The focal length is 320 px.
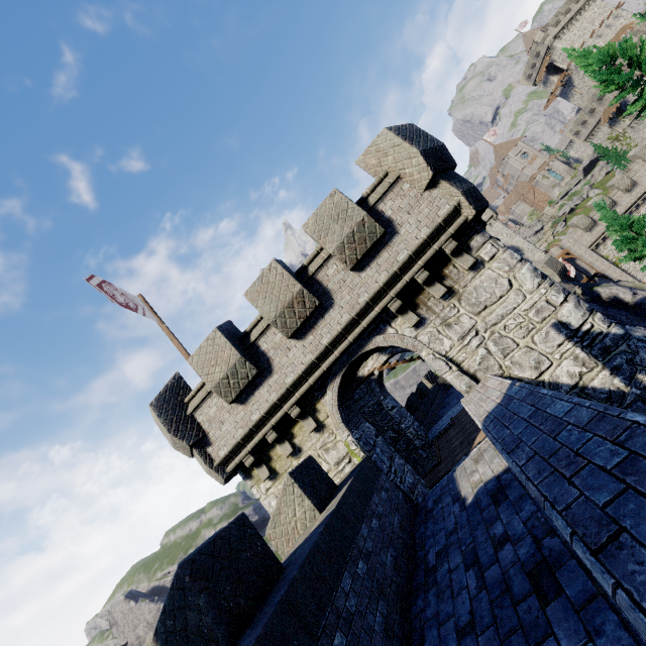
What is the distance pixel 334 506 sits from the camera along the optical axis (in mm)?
5562

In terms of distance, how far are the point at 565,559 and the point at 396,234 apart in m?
7.03

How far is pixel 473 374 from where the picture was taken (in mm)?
8008

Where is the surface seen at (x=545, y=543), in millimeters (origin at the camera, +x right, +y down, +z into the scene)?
(2533, 2510, 3676)

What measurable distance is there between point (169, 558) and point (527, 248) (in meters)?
101

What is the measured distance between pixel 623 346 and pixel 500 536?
5.56 metres

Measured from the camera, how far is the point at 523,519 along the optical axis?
14.2 ft

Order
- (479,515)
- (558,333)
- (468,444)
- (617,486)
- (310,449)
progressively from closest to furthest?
(617,486)
(479,515)
(558,333)
(310,449)
(468,444)

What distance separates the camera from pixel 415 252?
8258 millimetres

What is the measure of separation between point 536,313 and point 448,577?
5.97 meters

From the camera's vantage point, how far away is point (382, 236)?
27.7ft

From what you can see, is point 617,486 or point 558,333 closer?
point 617,486

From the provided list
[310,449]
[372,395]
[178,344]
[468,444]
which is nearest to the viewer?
[310,449]

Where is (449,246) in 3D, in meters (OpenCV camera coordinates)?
(3.20, -1.92, 8.16)

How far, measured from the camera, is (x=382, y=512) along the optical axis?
257 inches

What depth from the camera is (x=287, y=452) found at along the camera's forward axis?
907 cm

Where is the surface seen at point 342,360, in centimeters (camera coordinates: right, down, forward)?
(55, 105, 897)

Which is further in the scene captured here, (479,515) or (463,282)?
(463,282)

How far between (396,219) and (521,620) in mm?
7768

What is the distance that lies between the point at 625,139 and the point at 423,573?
3304 inches

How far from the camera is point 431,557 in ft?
18.0

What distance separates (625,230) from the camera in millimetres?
22219

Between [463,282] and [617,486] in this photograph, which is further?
[463,282]
